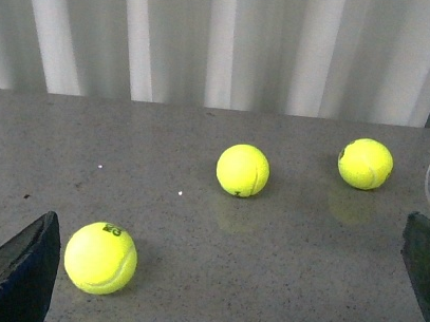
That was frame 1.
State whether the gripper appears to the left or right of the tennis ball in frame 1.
right
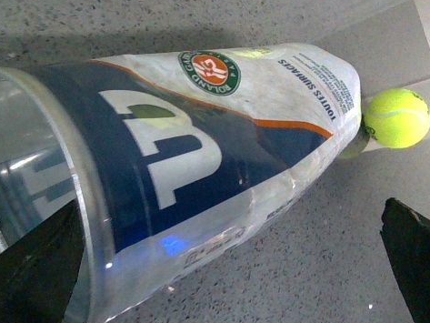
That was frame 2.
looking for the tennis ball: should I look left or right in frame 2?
right
